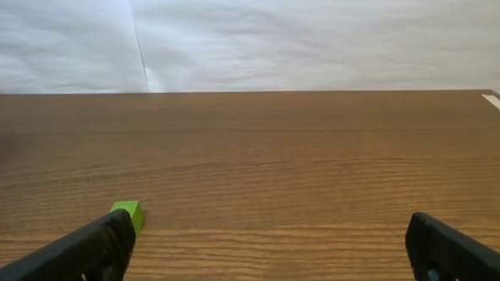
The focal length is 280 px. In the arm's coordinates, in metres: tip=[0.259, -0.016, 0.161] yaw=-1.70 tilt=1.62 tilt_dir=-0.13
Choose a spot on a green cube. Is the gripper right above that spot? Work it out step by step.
Green cube: at (135, 204)
Where the gripper would land: below the picture
Gap right in the picture ≈ -0.158 m
Gap up in the picture ≈ 0.144 m
Picture right, in the arm's axes = (cos(yaw), sin(yaw)) = (cos(-1.70), sin(-1.70)) = (-0.129, -0.992)
Picture up, in the arm's axes = (-sin(yaw), cos(yaw)) = (0.992, -0.129)
Move = gap right * picture right + gap up * picture up = -0.158 * (-0.129, -0.992) + 0.144 * (0.992, -0.129) = (0.163, 0.138) m
Target = tip + move = (0.259, -0.016) + (0.163, 0.138) = (0.422, 0.122) m
Length of the move = sqrt(0.163^2 + 0.138^2) = 0.214 m
Lined up (within 0.02 m)? 0.214 >= 0.02, so no
